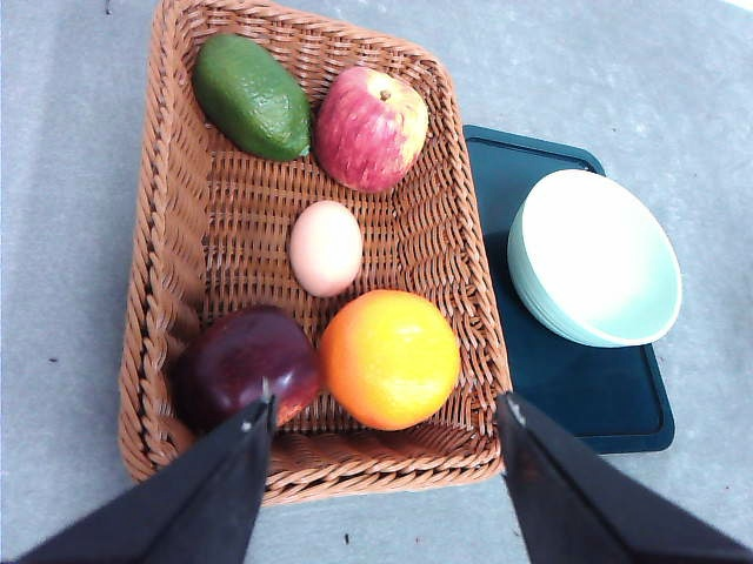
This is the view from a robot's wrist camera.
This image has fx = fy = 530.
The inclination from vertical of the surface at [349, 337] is 45°.
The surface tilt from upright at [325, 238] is 69°.
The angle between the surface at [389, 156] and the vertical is 26°.
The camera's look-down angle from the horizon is 58°.
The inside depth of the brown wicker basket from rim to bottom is 5.6 cm.
